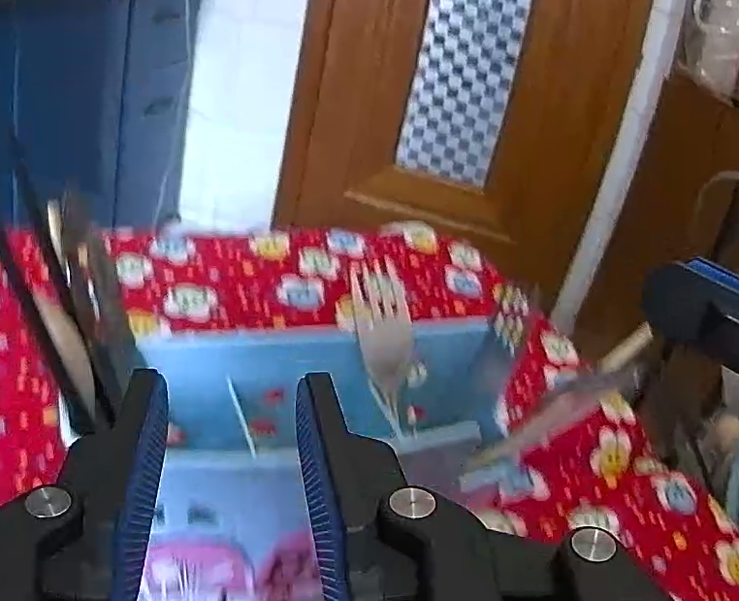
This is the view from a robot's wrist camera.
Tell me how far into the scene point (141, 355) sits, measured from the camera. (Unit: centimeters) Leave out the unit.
21.4
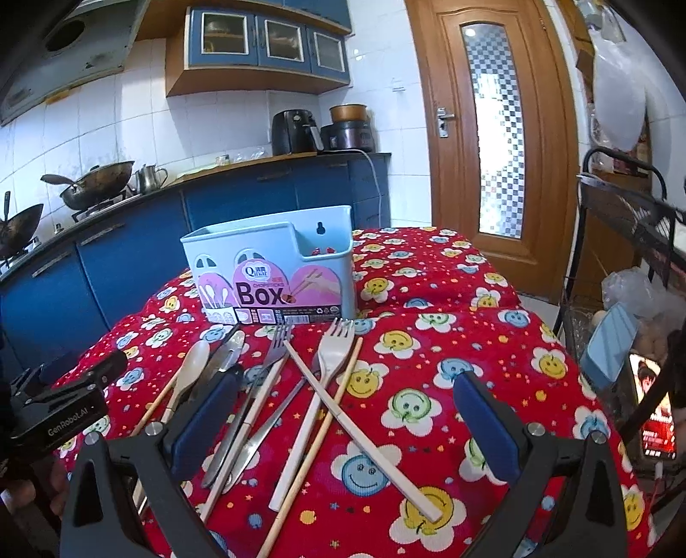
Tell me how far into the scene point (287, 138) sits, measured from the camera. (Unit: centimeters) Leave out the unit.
113.7
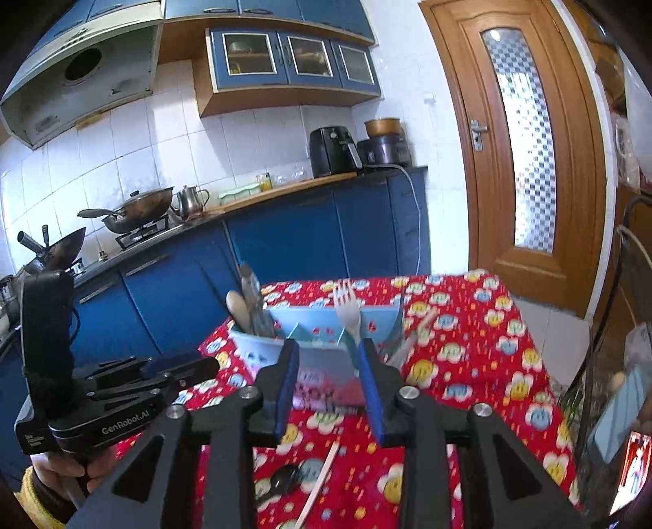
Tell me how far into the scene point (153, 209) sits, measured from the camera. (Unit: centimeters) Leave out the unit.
71.6
